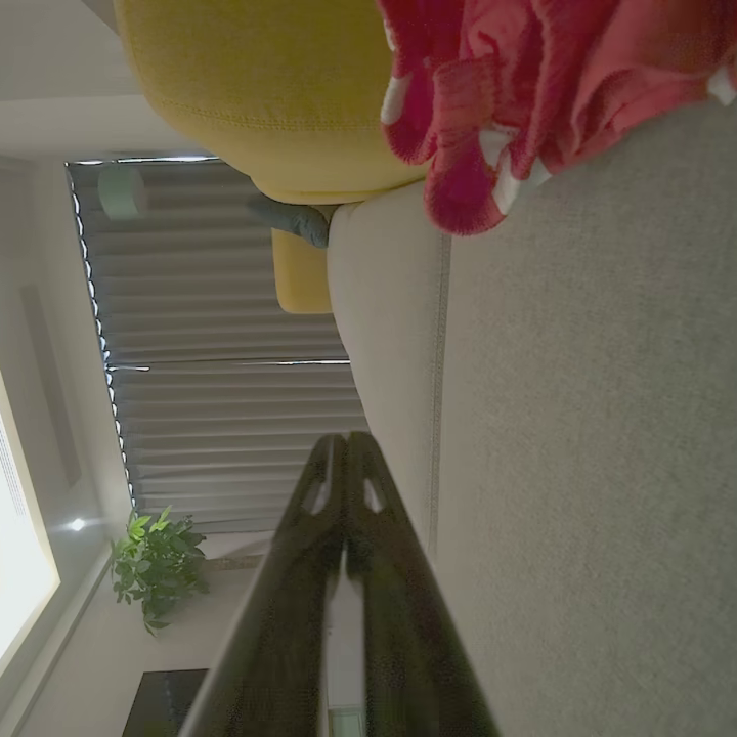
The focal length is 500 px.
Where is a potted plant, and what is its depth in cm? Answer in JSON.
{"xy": [156, 564], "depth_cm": 349.5}
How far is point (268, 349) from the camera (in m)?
3.949
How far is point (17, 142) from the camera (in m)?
2.453
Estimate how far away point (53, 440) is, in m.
3.702
